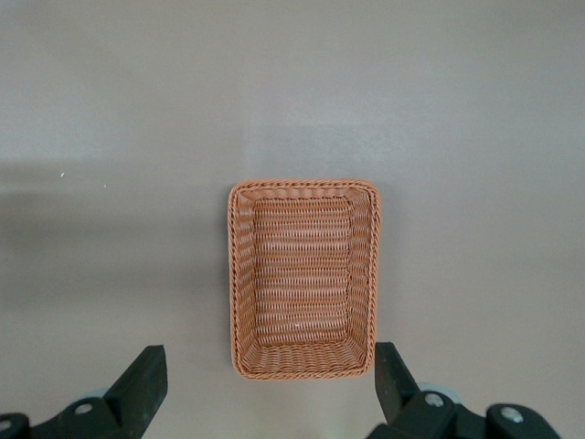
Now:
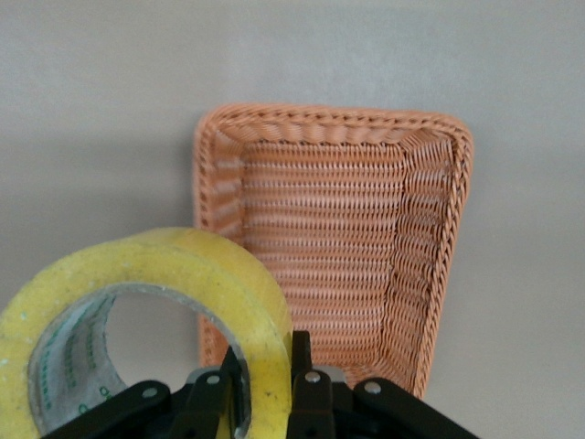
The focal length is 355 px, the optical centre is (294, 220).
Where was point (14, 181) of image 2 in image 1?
[122, 228]
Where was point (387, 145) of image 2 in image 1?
[337, 198]
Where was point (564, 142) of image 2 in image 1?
[444, 190]
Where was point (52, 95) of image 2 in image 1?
[148, 179]
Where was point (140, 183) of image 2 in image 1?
[194, 226]
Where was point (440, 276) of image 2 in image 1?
[372, 273]
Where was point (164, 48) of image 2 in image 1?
[210, 152]
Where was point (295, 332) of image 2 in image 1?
on the gripper
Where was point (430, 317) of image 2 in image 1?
[370, 300]
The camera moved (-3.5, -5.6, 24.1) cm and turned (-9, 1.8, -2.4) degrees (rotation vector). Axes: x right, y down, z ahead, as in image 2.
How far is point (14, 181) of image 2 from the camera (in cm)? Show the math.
Same point in image 1: (122, 228)
Lens distortion: small
With the camera's turn undone = (122, 228) rotated by (9, -1.8, 2.4) degrees = (107, 164)
Disparity in x = 107 - 14 = 93 px
Pixels from centre = 107 - 294 = -187 px
Depth = (focal length * move right - pixels from centre * move ahead) / disparity = (355 * (-3.5) - (-187) * 24.1) / 93 = (-1242.5 - (-4506.7)) / 93 = 3264.2 / 93 = 35.1 cm
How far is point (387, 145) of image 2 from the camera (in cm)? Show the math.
Same point in image 1: (337, 198)
Lens distortion: small
With the camera's turn undone = (337, 198) rotated by (9, -1.8, 2.4) degrees = (329, 143)
Disparity in x = 329 - 387 = -58 px
Pixels from centre = 329 - 294 = 35 px
Depth = (focal length * move right - pixels from centre * move ahead) / disparity = (355 * (-3.5) - 35 * 24.1) / (-58) = (-1242.5 - 843.5) / (-58) = -2086 / (-58) = 36.0 cm
